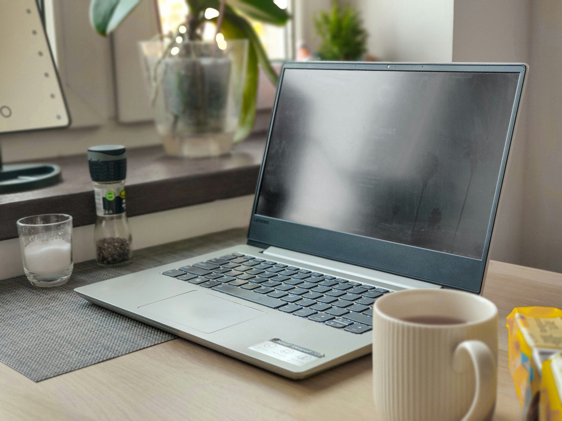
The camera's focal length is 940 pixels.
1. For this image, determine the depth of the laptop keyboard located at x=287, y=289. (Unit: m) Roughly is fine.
Its depth is about 0.88 m.
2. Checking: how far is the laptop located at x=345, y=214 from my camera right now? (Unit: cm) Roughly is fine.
That's 95 cm.
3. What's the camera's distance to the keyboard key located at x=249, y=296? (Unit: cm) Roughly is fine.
Looks like 87 cm.
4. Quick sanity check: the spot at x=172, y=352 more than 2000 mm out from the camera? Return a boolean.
False
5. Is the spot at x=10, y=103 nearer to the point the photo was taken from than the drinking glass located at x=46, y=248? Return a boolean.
False
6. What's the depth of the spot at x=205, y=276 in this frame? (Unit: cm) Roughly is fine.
Roughly 94 cm.
